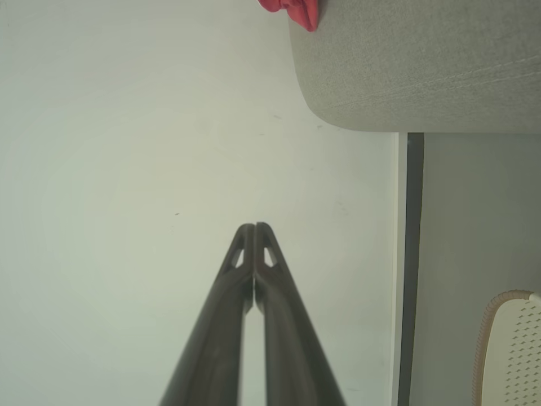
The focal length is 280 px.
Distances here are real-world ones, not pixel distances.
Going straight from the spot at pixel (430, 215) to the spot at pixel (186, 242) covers twenty-two inches.
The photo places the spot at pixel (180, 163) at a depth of twenty-two inches.
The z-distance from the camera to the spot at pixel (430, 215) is twenty-six inches.
